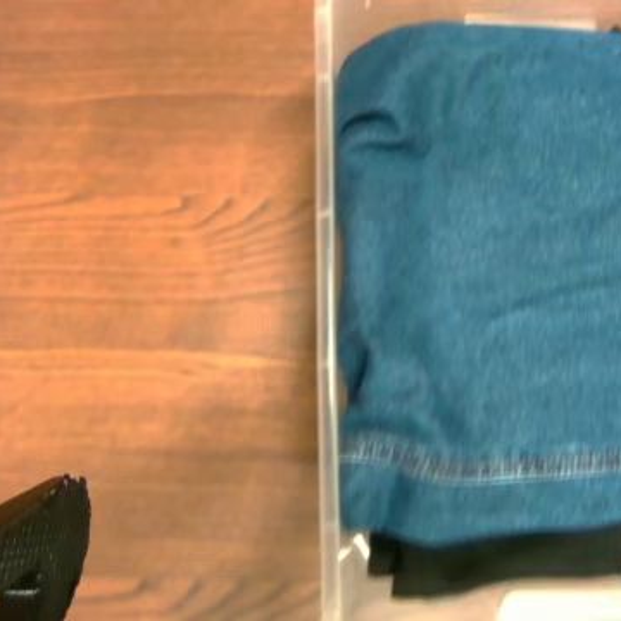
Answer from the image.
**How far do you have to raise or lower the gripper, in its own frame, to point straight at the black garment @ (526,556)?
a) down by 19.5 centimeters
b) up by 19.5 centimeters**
a) down by 19.5 centimeters

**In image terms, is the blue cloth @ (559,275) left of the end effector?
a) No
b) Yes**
a) No

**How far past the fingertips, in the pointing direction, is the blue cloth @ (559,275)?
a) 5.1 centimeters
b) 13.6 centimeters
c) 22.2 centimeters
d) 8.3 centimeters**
c) 22.2 centimeters

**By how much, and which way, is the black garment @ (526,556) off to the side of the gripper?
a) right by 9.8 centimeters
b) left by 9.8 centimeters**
a) right by 9.8 centimeters

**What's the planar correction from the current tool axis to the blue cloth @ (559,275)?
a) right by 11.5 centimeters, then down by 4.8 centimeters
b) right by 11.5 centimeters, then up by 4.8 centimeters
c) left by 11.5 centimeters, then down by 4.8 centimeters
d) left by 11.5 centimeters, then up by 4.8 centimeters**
a) right by 11.5 centimeters, then down by 4.8 centimeters

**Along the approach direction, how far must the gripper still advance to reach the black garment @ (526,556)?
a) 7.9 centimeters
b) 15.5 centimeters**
b) 15.5 centimeters

